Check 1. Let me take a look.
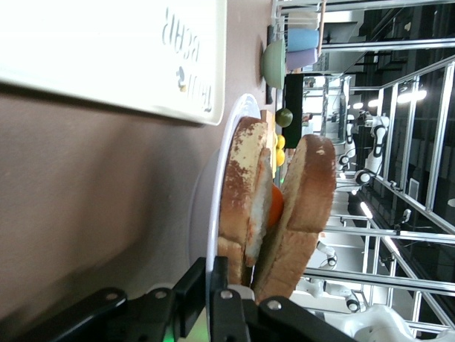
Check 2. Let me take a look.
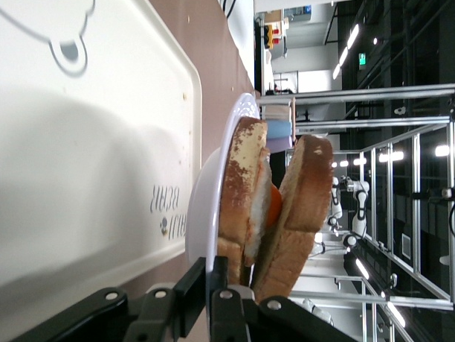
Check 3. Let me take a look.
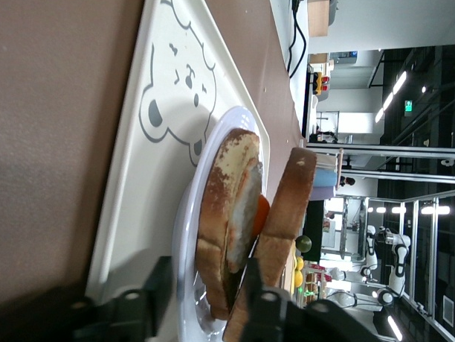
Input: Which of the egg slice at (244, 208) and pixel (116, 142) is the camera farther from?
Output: egg slice at (244, 208)
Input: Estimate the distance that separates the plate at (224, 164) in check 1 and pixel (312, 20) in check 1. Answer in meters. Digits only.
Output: 1.047
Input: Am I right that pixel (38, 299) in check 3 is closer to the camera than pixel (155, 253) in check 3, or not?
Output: Yes
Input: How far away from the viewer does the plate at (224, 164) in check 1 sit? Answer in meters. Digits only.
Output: 0.164
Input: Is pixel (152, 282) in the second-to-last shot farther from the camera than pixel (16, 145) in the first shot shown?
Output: Yes
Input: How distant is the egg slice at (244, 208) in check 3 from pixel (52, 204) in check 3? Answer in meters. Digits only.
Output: 0.119
